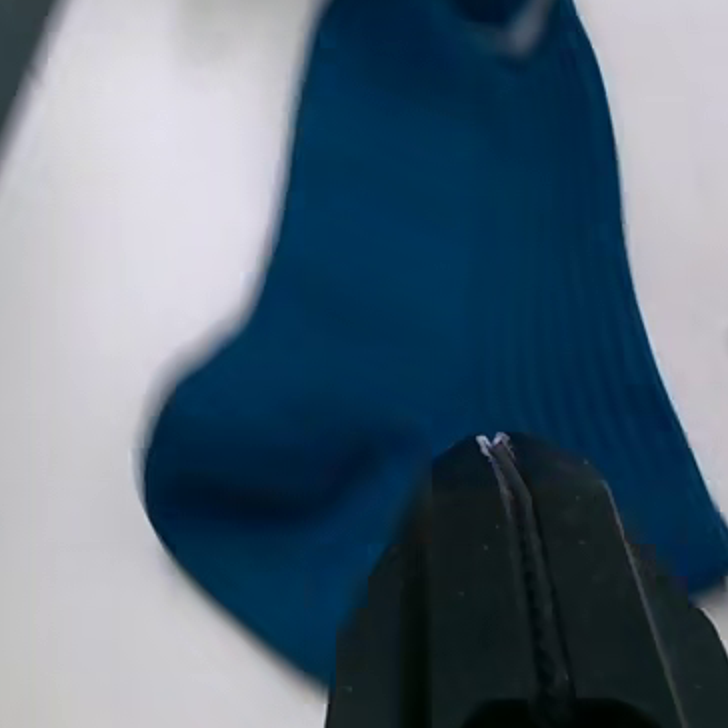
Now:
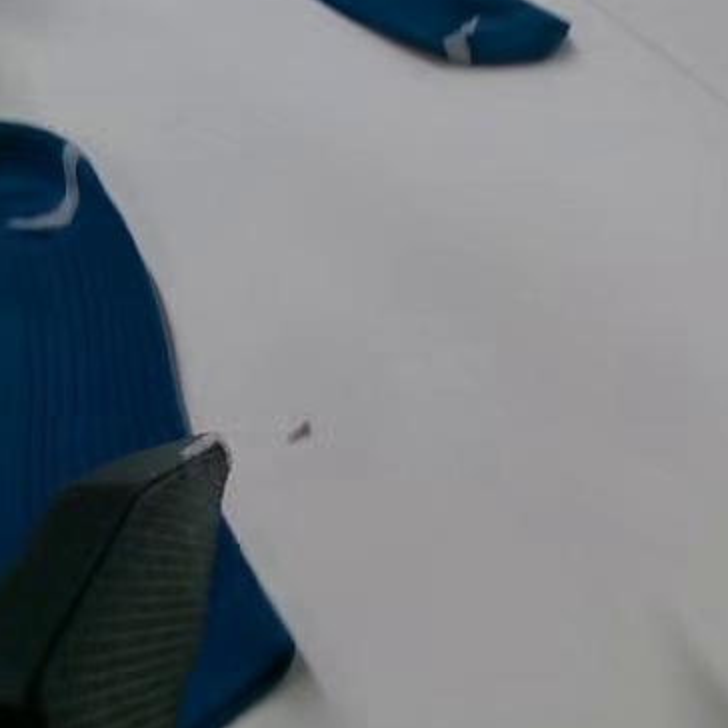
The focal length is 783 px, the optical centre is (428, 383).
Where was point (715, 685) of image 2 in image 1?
out of view
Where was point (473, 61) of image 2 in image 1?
out of view
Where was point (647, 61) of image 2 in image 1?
out of view
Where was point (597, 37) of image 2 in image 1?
out of view
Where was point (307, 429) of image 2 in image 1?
out of view
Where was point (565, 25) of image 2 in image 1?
out of view
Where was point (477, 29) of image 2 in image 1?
out of view
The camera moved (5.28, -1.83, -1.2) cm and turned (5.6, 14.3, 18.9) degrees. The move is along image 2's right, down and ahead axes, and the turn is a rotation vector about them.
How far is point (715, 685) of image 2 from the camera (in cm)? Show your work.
Match in image 1: out of view, so can't triangulate
Depth by eye ≈ 14.5 cm
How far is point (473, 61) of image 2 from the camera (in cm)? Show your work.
Match in image 1: out of view, so can't triangulate
Depth by eye ≈ 32.0 cm
